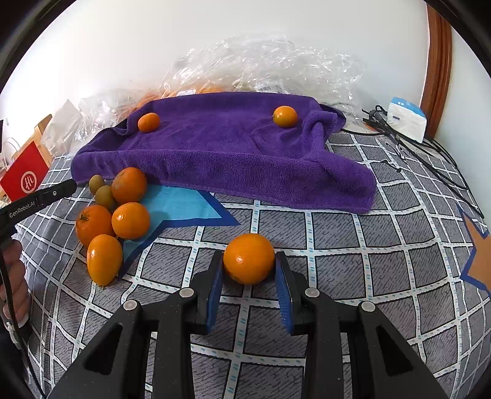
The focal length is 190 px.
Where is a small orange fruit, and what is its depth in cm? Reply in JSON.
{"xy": [249, 254], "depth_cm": 10.0}
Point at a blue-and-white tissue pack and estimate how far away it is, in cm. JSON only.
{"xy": [398, 119], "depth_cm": 25.3}
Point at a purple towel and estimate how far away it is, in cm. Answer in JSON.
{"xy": [214, 141], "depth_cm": 22.5}
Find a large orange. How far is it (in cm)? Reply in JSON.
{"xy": [104, 254], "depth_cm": 10.6}
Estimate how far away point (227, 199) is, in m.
0.16
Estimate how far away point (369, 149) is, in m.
0.21
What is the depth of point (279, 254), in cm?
10.6
